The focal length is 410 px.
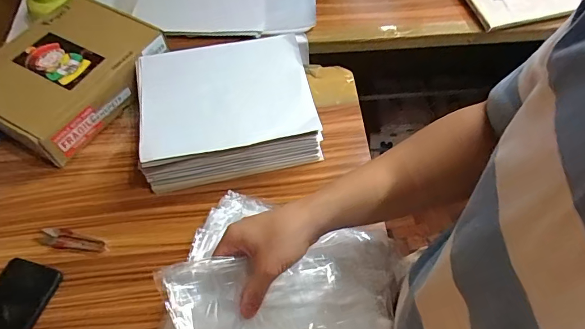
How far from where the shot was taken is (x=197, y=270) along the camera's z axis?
1.412 feet

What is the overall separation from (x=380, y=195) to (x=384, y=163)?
36 mm

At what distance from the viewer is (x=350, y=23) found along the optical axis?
2.618 ft

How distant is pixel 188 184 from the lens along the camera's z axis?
0.61m

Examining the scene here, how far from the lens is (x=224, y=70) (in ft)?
2.17

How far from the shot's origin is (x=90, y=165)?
64.1cm

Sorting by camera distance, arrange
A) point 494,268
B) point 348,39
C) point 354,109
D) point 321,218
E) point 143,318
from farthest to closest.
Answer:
point 348,39 > point 354,109 > point 143,318 > point 321,218 > point 494,268

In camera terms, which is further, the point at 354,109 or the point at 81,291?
the point at 354,109

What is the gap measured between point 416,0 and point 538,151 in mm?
680

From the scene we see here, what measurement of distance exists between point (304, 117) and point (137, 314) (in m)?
0.34

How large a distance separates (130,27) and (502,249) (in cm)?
74.1

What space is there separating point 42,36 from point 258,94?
1.211ft

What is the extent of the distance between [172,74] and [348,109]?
29.0 centimetres

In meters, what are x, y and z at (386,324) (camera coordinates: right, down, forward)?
(0.107, 0.181, 0.463)

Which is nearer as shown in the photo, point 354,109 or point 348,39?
point 354,109

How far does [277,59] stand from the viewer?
0.66m

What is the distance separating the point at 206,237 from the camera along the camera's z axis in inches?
21.15

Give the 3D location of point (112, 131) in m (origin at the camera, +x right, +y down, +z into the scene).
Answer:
(-0.291, -0.053, 0.675)

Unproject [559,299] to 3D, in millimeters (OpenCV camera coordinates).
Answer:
(145, 73, 219)

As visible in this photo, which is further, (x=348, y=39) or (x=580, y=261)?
(x=348, y=39)

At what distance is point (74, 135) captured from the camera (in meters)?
0.63

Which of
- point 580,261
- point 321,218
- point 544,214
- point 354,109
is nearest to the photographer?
point 580,261

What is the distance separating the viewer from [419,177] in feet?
1.41
